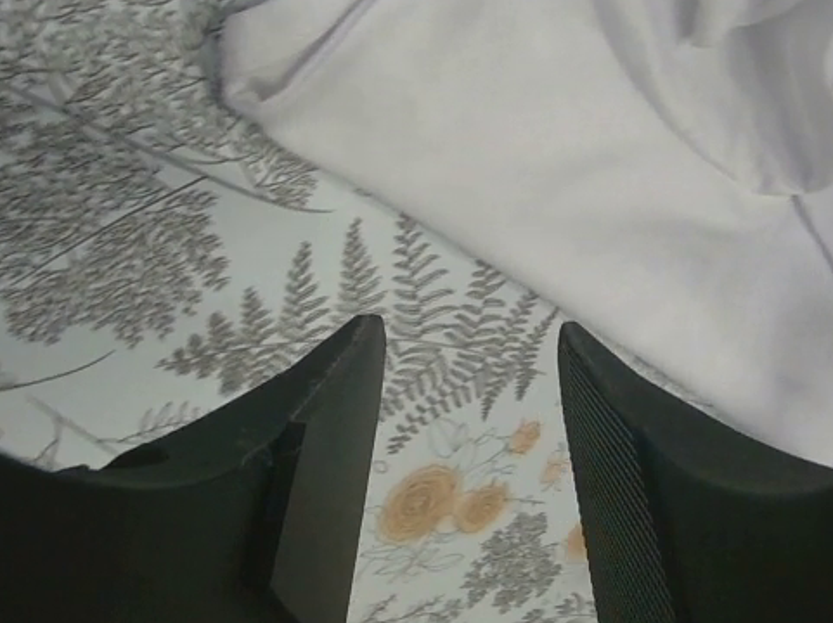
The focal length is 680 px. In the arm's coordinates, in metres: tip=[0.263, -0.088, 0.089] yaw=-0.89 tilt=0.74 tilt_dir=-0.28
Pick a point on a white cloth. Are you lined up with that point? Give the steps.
White cloth: pixel (579, 83)
Spot straight below the gripper: (318, 217)
Offset right in the image ≈ 0.102 m
Offset up in the image ≈ 0.026 m
Image right, in the arm's axes = (cos(yaw), sin(yaw)) = (cos(-0.89), sin(-0.89)) = (0.629, -0.777)
Image up, in the arm's axes = (-sin(yaw), cos(yaw)) = (0.777, 0.629)
Move = offset right · image right + offset up · image up = 0.102 · (0.629, -0.777) + 0.026 · (0.777, 0.629) = (0.084, -0.063) m
Target = tip + move = (0.263, -0.088) + (0.084, -0.063) = (0.347, -0.151) m
Length of the move = √(0.084² + (-0.063)²) = 0.105 m
Lined up (within 0.02 m)? 0.105 ≥ 0.02, so no
